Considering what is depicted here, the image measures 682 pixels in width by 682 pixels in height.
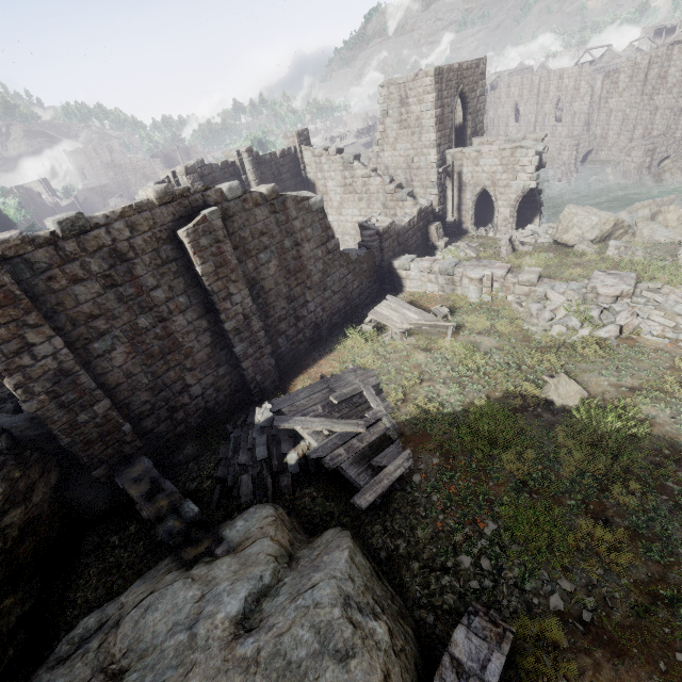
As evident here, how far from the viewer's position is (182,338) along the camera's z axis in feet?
34.3

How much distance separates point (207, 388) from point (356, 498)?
649 centimetres

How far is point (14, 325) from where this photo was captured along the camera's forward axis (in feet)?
23.6

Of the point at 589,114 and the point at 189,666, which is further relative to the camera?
the point at 589,114

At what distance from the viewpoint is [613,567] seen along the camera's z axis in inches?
241

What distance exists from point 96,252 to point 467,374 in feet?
36.4

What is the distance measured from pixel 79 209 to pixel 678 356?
92.9 m

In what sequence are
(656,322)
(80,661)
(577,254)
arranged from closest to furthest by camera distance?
(80,661) → (656,322) → (577,254)

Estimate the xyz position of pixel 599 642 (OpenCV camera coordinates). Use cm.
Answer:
(412, 480, 544)

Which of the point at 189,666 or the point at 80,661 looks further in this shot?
the point at 80,661

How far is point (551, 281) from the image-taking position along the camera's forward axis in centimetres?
1377

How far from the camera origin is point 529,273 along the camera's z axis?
1378cm

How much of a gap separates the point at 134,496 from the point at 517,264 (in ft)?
60.3

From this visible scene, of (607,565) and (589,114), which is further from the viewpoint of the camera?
(589,114)

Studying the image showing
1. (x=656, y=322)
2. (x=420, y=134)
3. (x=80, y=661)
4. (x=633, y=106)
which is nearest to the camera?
(x=80, y=661)

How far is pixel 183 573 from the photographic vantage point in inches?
264

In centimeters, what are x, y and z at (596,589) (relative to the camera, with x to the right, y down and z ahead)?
(448, 437, 598)

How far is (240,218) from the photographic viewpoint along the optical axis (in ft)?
36.2

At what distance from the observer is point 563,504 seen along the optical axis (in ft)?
23.9

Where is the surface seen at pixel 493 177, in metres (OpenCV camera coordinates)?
(9.66, -10.33, 21.53)

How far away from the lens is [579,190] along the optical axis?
120ft

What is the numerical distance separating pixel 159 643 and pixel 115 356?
6.54 m

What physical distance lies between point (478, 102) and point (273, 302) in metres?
22.1
